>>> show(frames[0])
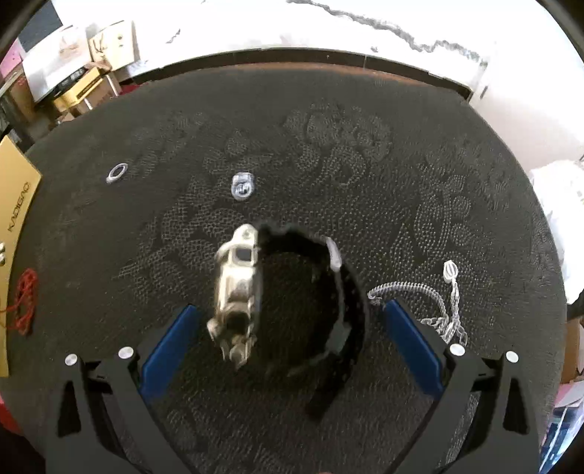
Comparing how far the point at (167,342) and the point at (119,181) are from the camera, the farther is the point at (119,181).
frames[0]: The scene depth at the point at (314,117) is seventeen centimetres.
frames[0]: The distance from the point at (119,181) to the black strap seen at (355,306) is twenty centimetres.
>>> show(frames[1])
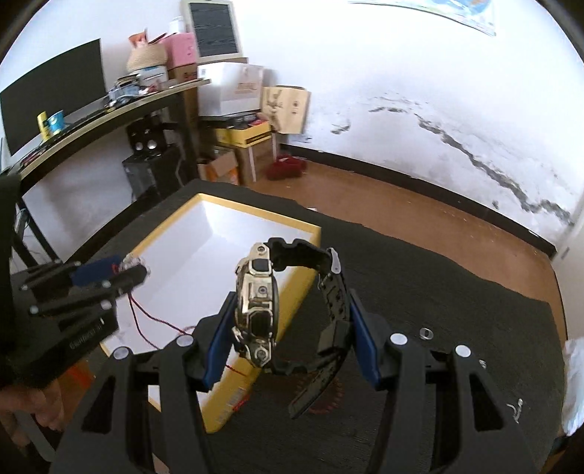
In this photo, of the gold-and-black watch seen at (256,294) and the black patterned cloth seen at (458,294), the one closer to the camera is the gold-and-black watch.
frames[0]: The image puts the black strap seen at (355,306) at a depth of nine centimetres.
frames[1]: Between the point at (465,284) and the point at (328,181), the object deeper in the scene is the point at (328,181).
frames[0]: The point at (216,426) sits eight centimetres from the camera.
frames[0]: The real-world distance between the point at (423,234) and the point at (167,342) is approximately fifteen centimetres.
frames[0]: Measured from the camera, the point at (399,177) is fifteen centimetres away.
